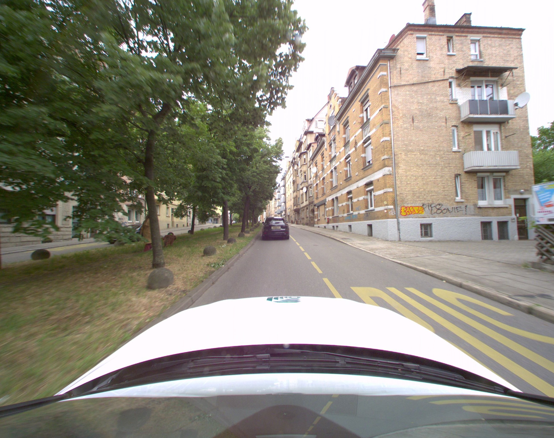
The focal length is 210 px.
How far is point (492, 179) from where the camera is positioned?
1345 centimetres

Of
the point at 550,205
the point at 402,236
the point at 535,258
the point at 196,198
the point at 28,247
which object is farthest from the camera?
the point at 28,247

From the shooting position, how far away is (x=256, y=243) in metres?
13.1

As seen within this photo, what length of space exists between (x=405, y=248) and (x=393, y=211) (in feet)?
13.4

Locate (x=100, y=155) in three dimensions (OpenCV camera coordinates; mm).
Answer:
(-3761, -1291, 4326)

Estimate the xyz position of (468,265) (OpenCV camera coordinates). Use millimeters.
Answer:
(5537, 1385, 6107)

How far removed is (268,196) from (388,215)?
55.0ft

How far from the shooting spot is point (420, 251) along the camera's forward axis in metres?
8.80

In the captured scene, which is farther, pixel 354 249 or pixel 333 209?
pixel 333 209

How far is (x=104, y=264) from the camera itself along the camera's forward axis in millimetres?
6911

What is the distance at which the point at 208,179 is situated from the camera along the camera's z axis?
1170 cm

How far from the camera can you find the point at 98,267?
6.34 m

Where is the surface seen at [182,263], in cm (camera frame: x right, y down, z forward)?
(-324, 148, 681)

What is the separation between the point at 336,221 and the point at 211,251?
17138 millimetres

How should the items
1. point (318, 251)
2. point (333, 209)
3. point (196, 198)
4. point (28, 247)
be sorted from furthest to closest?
point (333, 209) > point (28, 247) > point (196, 198) > point (318, 251)

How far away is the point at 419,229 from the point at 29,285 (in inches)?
646

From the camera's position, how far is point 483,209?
13.3 metres

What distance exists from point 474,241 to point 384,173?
6354 millimetres

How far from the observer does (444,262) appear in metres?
6.59

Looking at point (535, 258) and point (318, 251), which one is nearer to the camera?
point (535, 258)

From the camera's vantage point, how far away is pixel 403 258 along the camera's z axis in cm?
775

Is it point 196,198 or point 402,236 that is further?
point 402,236

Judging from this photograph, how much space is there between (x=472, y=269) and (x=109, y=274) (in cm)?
973
